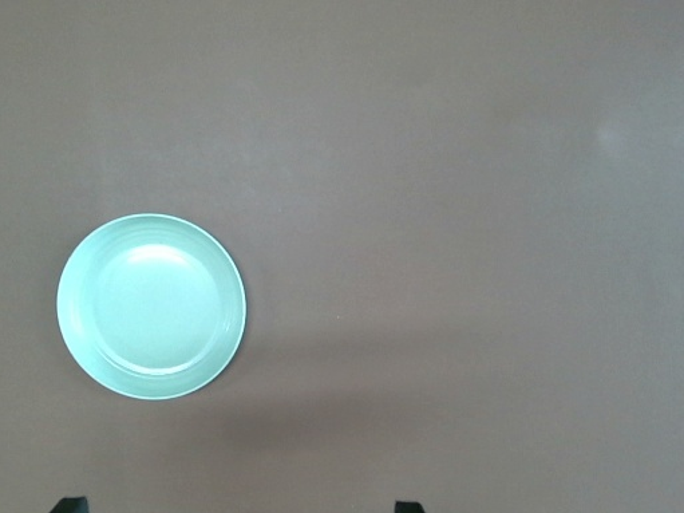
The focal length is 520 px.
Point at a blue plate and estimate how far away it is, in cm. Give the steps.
Pixel: (150, 294)
Edge pixels: (58, 306), (245, 306)
Apparent size = 245 - 58 = 187 px
Real size ≈ 19.8 cm
Depth = focal length × real size / apparent size = 520 × 19.8 / 187 = 55.1 cm
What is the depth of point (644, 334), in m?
0.597
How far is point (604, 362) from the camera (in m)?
0.600
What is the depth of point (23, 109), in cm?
53.8
